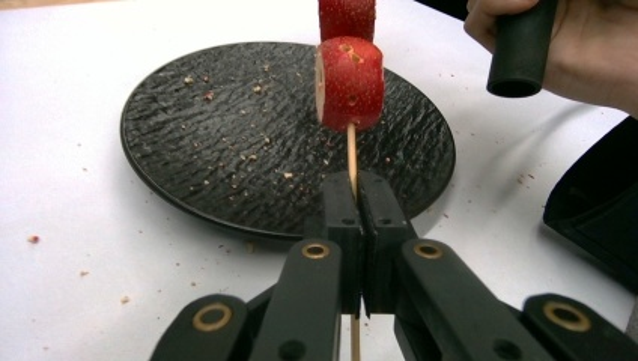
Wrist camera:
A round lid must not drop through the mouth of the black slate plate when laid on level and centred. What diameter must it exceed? Around 0.190 m.
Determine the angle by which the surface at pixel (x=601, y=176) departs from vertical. Around 33°.
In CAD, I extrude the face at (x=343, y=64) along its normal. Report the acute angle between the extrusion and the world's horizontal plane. Around 52°.
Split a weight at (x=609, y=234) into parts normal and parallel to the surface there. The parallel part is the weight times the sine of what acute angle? Around 84°.
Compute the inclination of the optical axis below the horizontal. Around 44°.
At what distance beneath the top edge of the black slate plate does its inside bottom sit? Around 0.015 m.
